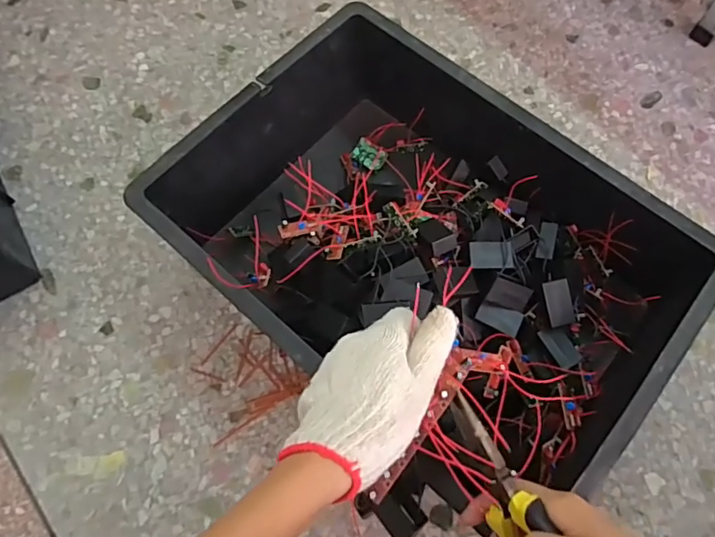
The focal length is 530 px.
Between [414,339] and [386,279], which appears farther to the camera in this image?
[386,279]

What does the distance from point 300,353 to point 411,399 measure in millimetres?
168

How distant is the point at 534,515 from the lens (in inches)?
13.16

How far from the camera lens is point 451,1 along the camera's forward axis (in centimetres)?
86.1

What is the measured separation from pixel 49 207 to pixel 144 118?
0.583ft

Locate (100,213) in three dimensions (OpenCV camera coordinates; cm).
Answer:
(-34.8, -7.7, 76.0)

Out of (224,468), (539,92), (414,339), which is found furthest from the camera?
(539,92)

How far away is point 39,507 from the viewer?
2.059ft

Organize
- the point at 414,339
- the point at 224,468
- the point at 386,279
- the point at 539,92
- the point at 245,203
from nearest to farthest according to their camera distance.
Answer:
1. the point at 414,339
2. the point at 386,279
3. the point at 224,468
4. the point at 245,203
5. the point at 539,92

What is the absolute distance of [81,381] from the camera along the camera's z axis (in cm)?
67.4

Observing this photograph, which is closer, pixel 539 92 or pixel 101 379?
pixel 101 379

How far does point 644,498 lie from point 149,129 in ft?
2.643

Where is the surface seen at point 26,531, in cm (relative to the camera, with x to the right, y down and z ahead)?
(-34.7, 27.6, 62.0)

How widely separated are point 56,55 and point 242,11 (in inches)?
11.68

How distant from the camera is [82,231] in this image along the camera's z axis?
2.457ft

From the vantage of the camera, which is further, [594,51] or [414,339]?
[594,51]

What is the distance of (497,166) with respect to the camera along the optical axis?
631 millimetres

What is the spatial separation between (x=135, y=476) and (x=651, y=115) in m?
0.831

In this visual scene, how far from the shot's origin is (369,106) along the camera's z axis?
77.3 centimetres

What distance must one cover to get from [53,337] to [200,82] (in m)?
0.415

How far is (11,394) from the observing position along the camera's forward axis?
0.675m

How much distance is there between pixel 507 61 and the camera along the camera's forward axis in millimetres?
803

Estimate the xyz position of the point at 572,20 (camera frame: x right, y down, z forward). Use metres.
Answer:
(0.358, -0.413, 0.827)
